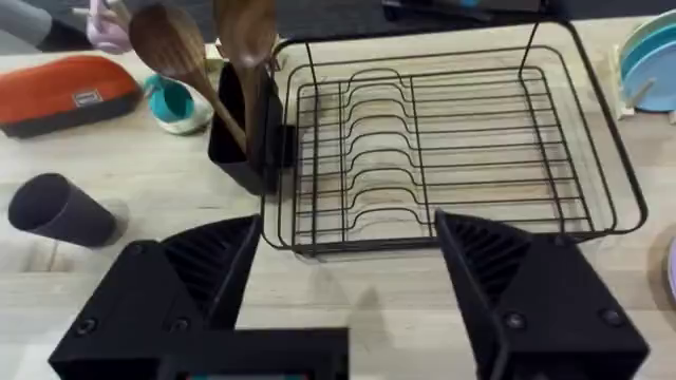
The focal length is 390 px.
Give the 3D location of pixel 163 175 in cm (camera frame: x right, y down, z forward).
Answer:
(-26.7, -1.3, 57.5)

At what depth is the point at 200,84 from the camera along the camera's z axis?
17.09 inches

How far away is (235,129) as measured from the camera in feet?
1.524

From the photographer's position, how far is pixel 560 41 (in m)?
0.607

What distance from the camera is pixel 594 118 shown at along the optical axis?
54.2cm

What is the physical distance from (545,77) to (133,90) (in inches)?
25.25

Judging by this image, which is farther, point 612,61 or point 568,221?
point 612,61

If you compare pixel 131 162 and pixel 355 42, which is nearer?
pixel 131 162

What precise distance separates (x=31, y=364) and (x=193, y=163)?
31.8 cm

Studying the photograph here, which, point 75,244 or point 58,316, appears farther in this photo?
point 75,244

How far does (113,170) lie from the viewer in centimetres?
58.8

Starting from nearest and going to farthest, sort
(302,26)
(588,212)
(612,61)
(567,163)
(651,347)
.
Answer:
(651,347) → (588,212) → (567,163) → (612,61) → (302,26)

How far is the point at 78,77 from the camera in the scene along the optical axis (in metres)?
0.578

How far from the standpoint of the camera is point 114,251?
52.9 centimetres

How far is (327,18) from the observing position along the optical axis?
6.341 ft

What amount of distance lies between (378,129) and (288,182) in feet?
0.500

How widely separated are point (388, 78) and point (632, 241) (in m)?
0.390

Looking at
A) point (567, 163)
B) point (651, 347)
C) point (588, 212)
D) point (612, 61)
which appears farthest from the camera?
point (612, 61)

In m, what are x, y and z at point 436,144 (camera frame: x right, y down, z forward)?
(0.133, -0.057, 0.548)

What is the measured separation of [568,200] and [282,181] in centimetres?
36.8

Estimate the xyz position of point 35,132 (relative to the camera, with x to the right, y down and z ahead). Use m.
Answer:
(-0.500, -0.085, 0.628)

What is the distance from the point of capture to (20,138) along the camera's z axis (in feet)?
2.090

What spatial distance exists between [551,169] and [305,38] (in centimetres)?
37.8
